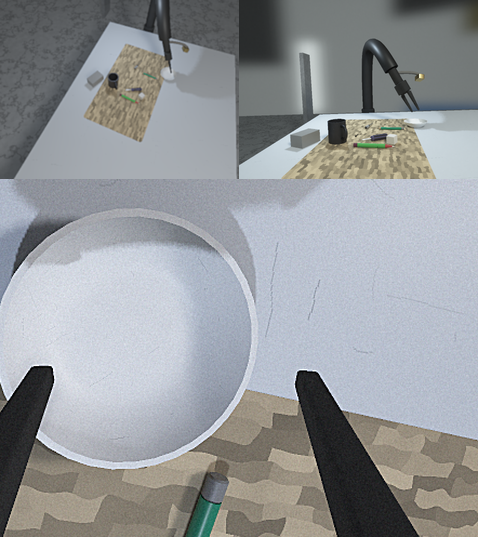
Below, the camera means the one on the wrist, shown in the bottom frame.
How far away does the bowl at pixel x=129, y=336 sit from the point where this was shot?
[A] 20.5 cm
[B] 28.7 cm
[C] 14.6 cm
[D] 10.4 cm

A

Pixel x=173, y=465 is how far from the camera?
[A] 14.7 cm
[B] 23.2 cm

B

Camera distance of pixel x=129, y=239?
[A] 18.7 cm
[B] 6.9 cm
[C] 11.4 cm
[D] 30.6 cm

A

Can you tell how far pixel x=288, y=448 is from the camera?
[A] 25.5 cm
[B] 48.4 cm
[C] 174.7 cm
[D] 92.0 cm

A

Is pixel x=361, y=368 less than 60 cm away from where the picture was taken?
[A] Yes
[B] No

A

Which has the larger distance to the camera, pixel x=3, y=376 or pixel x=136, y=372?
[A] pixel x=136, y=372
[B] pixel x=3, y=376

A

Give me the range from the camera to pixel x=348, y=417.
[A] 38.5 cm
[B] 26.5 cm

B

